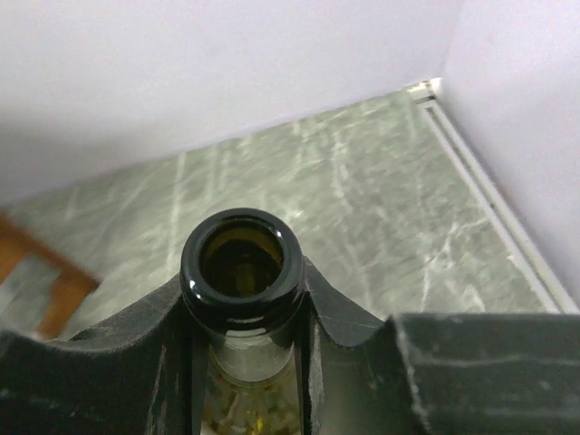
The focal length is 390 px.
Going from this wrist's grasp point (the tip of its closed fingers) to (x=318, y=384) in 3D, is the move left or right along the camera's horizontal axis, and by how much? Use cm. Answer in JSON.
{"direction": "right", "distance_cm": 1.9}

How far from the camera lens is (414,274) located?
43.2 cm

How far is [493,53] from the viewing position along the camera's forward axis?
451mm

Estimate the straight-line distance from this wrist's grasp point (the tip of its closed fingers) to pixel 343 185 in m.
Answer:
0.357

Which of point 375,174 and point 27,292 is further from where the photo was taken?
point 375,174

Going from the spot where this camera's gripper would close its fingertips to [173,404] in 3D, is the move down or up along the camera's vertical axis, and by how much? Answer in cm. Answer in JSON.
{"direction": "down", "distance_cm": 2.3}

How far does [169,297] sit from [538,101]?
1.460 feet

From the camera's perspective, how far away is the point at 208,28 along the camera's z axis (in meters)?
0.405

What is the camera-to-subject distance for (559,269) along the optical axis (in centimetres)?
44.1

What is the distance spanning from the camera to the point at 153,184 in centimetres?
51.4

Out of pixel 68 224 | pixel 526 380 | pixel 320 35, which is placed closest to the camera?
pixel 526 380

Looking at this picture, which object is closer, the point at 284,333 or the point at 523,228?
the point at 284,333

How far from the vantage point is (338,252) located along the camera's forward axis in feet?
1.477

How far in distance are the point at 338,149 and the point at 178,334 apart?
454mm

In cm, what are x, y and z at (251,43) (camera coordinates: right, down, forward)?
(-4.4, -19.5, 43.6)

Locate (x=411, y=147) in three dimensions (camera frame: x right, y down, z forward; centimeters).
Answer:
(15.6, -9.0, 51.2)

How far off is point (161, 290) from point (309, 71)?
0.442 m

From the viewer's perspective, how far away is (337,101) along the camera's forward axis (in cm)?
55.2

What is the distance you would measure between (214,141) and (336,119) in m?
0.172

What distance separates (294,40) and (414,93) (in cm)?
20.6

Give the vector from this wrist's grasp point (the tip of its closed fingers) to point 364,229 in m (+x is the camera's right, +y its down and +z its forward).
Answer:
(0.099, -0.004, 0.313)

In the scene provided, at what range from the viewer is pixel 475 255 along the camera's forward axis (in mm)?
438

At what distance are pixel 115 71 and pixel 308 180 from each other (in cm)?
25.4

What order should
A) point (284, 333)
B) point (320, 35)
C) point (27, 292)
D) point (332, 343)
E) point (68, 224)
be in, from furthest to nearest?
point (68, 224)
point (320, 35)
point (27, 292)
point (284, 333)
point (332, 343)

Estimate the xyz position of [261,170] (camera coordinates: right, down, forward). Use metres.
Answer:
(-0.038, -0.061, 0.511)

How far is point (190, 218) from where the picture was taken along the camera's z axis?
1.588 ft

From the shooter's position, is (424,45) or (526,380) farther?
(424,45)
